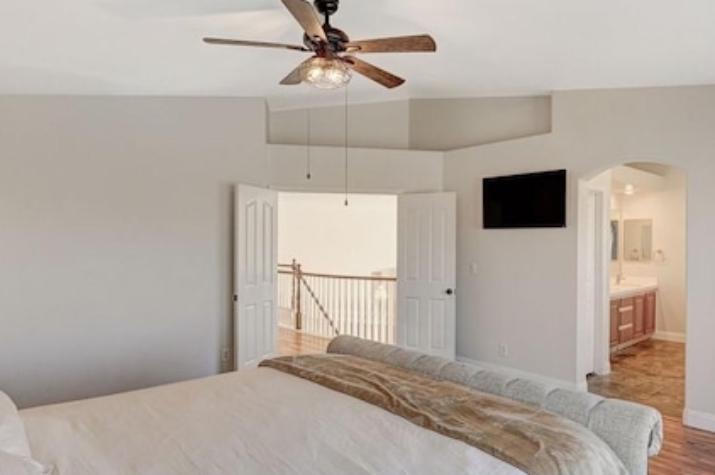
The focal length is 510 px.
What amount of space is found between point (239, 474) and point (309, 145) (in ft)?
13.9

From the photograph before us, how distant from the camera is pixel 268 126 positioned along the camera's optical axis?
5.37 m

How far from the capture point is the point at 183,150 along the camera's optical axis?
4.70 m

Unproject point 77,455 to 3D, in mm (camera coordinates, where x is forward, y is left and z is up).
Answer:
(1827, 955, -748)

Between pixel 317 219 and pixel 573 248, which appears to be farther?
pixel 317 219

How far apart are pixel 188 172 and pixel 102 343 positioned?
5.27 ft

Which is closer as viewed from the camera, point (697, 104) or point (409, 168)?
point (697, 104)

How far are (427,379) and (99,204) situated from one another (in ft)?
10.7

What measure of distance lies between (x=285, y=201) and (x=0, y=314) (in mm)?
6142

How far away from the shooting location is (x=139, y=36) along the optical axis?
3.32m

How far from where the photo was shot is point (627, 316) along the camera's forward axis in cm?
625

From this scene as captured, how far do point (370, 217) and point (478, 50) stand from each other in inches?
267

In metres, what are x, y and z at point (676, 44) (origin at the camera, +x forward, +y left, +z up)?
(3.06, -2.00, 1.20)

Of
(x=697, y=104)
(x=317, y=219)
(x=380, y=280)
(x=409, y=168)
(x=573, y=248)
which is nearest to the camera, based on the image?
(x=697, y=104)

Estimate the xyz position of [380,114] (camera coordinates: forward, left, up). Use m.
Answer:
(5.76, -0.27, 1.38)

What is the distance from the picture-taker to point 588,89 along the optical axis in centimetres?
438

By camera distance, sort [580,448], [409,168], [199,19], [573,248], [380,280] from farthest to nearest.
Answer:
[380,280]
[409,168]
[573,248]
[199,19]
[580,448]

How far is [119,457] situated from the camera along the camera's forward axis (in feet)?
5.95

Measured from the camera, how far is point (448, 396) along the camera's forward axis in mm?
2172

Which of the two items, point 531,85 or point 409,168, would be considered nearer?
point 531,85

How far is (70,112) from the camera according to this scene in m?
4.31

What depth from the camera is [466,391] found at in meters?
2.24

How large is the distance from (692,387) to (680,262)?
365cm
